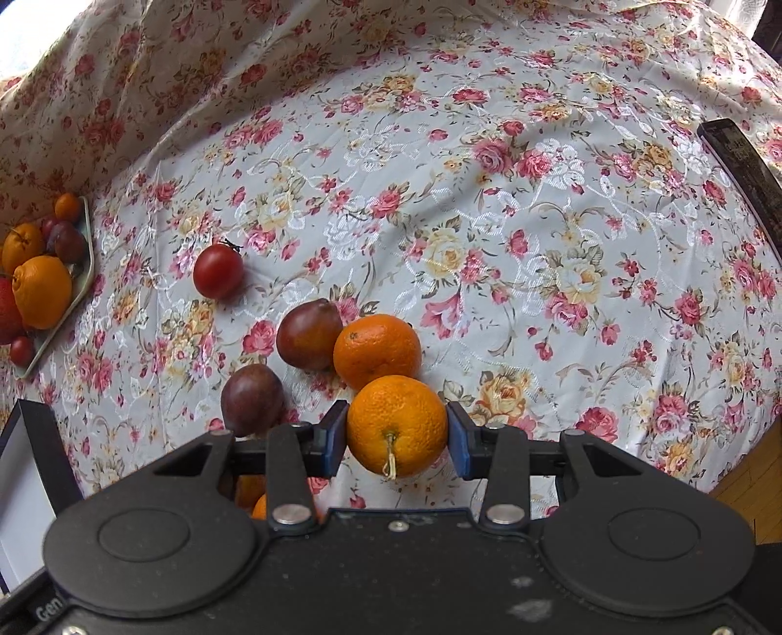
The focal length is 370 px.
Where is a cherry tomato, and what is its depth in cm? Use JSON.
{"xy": [218, 272], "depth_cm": 19.9}
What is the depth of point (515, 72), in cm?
25.2
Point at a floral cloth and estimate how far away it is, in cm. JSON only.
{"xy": [501, 175], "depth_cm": 22.0}
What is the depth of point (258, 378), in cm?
17.7
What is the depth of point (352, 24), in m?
0.252
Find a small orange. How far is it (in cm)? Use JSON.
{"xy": [379, 345], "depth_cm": 16.5}
